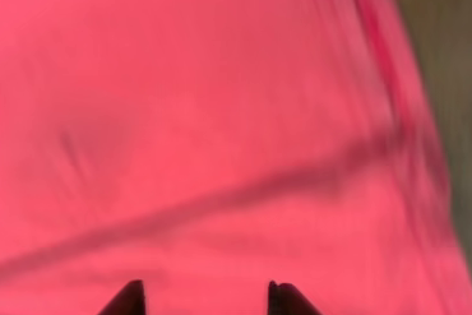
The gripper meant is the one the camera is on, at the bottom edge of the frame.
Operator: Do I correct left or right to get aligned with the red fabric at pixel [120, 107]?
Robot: left
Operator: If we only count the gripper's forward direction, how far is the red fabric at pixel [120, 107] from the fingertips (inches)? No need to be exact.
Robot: About 5 inches.
